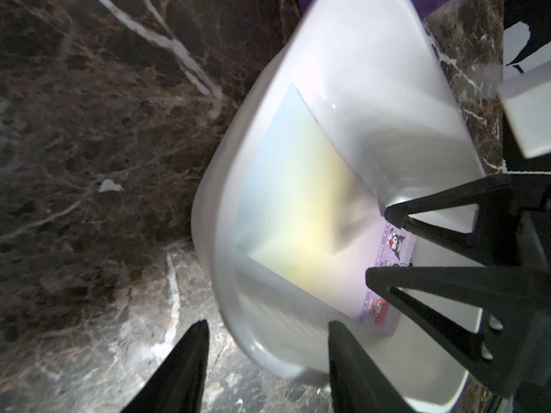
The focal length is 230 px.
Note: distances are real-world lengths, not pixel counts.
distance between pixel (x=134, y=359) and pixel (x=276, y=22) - 19.9 centimetres
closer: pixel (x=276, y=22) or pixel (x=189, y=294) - Pixel (x=189, y=294)
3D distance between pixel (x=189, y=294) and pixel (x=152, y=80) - 10.5 centimetres
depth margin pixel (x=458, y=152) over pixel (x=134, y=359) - 6.3 centimetres
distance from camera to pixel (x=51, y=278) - 9.1 centimetres
